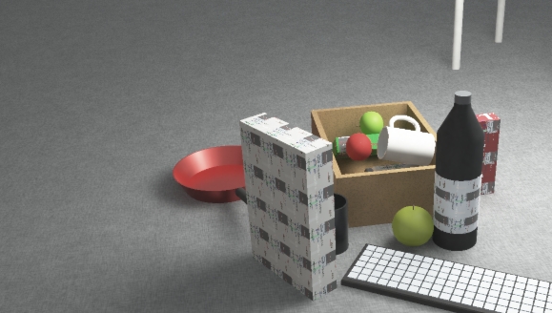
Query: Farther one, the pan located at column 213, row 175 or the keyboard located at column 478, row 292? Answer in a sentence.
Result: As for the pan located at column 213, row 175 and the keyboard located at column 478, row 292, the farther away is the pan.
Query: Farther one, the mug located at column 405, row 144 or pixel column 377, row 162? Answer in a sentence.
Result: As for the mug located at column 405, row 144 and pixel column 377, row 162, the farther away is pixel column 377, row 162.
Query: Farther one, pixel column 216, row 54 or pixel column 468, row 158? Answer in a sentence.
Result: As for pixel column 216, row 54 and pixel column 468, row 158, the farther away is pixel column 216, row 54.
